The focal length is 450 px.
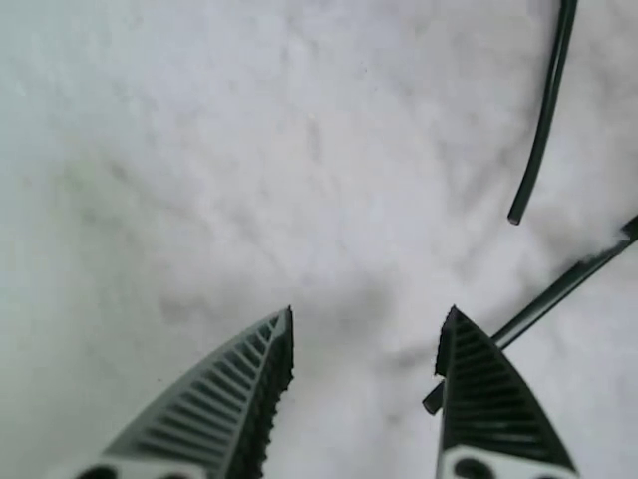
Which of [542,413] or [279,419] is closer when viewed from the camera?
[542,413]

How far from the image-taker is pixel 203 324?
0.544ft

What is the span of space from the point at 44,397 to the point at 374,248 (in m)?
0.148

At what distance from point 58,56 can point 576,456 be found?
0.755 ft

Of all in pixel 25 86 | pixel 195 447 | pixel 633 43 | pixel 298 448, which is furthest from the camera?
pixel 25 86

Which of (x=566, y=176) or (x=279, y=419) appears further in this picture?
(x=279, y=419)

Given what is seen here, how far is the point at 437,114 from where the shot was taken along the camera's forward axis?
5.65 inches

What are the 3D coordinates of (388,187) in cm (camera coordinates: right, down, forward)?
(2.2, -1.8, 14.8)

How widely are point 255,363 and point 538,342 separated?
0.295ft

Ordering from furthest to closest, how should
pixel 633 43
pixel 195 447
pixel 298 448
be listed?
1. pixel 298 448
2. pixel 633 43
3. pixel 195 447

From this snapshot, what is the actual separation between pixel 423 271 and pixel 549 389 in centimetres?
5.2

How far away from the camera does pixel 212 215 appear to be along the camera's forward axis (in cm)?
16.3

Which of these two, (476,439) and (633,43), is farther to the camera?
(633,43)

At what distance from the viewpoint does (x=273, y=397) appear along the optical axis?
0.103 meters

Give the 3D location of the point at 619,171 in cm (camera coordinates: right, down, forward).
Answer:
(8.8, -2.0, 13.2)

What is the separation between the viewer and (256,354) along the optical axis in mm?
103

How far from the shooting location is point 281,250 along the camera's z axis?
0.517ft

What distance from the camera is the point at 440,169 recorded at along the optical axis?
0.473 feet

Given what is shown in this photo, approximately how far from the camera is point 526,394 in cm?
9.1

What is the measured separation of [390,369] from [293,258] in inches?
1.95

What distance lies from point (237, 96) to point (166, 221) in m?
0.052

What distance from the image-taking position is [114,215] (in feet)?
0.567

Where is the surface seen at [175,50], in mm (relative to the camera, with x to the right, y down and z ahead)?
(-52, -69, 164)
